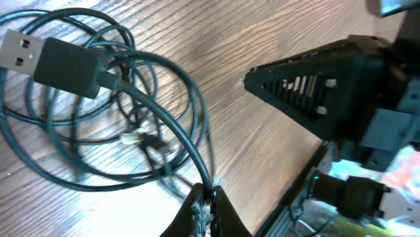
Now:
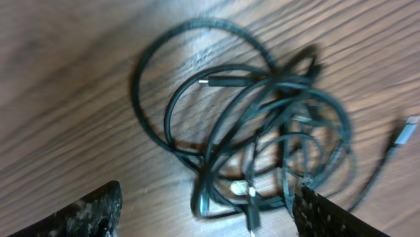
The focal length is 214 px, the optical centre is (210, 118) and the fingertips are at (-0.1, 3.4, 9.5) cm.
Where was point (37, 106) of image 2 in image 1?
out of view
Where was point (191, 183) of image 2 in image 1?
[58, 155]
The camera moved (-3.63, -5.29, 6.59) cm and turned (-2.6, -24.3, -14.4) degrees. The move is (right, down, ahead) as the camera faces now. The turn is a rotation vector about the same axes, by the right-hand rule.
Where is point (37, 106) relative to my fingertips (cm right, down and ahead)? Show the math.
Match in image 1: out of view, so can't triangulate
Estimated depth ~ 13.4 cm
Right of the camera ~ -11.0 cm
Down from the camera ~ -0.8 cm
From the fingertips = (right, down, depth) - fingertips = (-11.0, -0.8, 13.4) - (-0.1, 3.4, 9.5) = (-10.9, -4.2, 3.9) cm
Between the fingers? no
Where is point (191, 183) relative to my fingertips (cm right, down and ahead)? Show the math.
Match in image 1: (58, 155)
Lens distortion: small
Without the rotation = (58, 155) rotated by (2.6, 24.3, 14.4) degrees = (165, 118)
Shift in y = 118 - 183 = -65 px
Pixels from centre = 118 - 118 = 0 px
Depth = (focal length * move down - pixels from centre * move ahead) / shift = (214 * (-5.29) - 0 * 6.59) / (-65) = (-1132.06 - 0) / (-65) = -1132.06 / (-65) = 17.4 cm
Right of the camera = (x - centre x) * depth / focal length = (191 - 210) * 17.4 / 214 = -1.5 cm
Down from the camera = (y - centre y) * depth / focal length = (183 - 118) * 17.4 / 214 = 5.3 cm
From the fingertips = (right, down, depth) - fingertips = (-1.5, 5.3, 17.4) - (-0.1, 3.4, 9.5) = (-1.4, 1.9, 7.9) cm
Between the fingers? no
